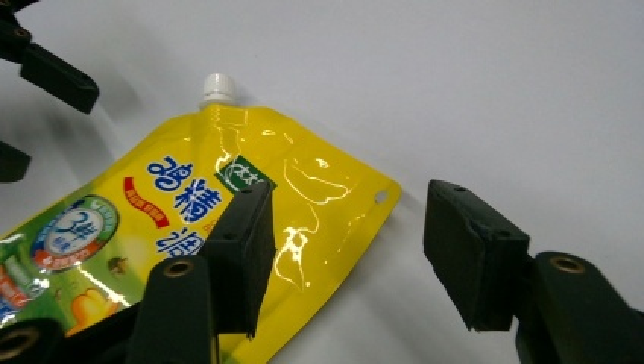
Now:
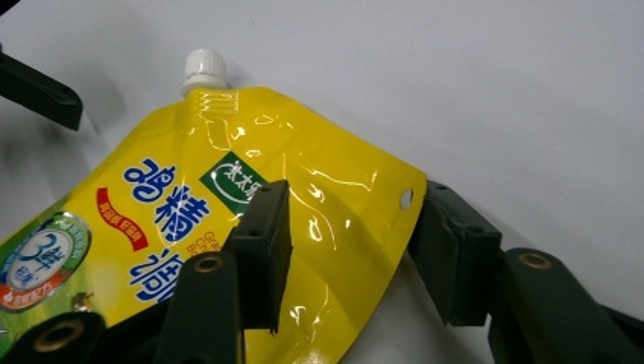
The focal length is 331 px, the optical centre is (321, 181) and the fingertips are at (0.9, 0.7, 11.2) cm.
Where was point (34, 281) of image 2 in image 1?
[71, 248]
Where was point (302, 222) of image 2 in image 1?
[296, 211]
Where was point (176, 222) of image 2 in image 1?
[193, 207]
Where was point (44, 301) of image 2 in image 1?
[83, 263]
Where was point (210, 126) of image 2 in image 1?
[223, 134]
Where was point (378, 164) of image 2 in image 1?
[358, 172]
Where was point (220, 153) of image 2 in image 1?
[232, 156]
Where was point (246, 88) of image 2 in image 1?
[253, 107]
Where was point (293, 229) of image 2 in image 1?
[280, 226]
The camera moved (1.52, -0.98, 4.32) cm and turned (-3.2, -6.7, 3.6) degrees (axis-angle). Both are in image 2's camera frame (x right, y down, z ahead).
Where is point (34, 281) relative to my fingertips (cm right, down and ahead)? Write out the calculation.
Same point in image 1: (71, 248)
Lens distortion: small
Without the rotation = (71, 248) rotated by (3.2, 6.7, -3.6) degrees = (133, 238)
Disparity in x = 133 - 34 = 99 px
Pixels from centre = 133 - 321 = -188 px
Depth = (focal length * move right - pixels from centre * move ahead) / disparity = (331 * 1.52 - (-188) * 4.32) / 99 = (503.12 - (-812.16)) / 99 = 1315.28 / 99 = 13.3 cm
Right of the camera ~ -11.7 cm
Down from the camera ~ 4.0 cm
Offset = (right, down, depth) - fingertips = (-11.7, 4.0, 13.3) - (0.9, 0.7, 11.2) = (-12.6, 3.3, 2.1) cm
Between the fingers? no
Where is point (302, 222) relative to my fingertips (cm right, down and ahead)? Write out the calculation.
Same point in image 1: (296, 211)
Lens distortion: small
Without the rotation = (296, 211) rotated by (3.2, 6.7, -3.6) degrees = (336, 193)
Disparity in x = 336 - 302 = 34 px
Pixels from centre = 336 - 321 = 15 px
Depth = (focal length * move right - pixels from centre * move ahead) / disparity = (331 * 1.52 - 15 * 4.32) / 34 = (503.12 - 64.8) / 34 = 438.32 / 34 = 12.9 cm
Right of the camera = (x - centre x) * depth / focal length = (302 - 321) * 12.9 / 331 = -0.7 cm
Down from the camera = (y - centre y) * depth / focal length = (222 - 181) * 12.9 / 331 = 1.6 cm
Offset = (right, down, depth) - fingertips = (-0.7, 1.6, 12.9) - (0.9, 0.7, 11.2) = (-1.6, 0.9, 1.7) cm
Between the fingers? maybe
